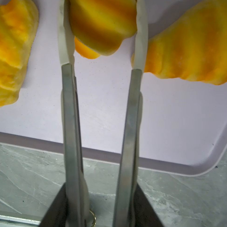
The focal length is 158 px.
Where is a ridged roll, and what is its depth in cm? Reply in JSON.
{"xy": [104, 10], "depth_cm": 11.8}
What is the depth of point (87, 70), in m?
0.19
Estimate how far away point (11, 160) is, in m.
0.24
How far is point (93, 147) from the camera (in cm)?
22.6
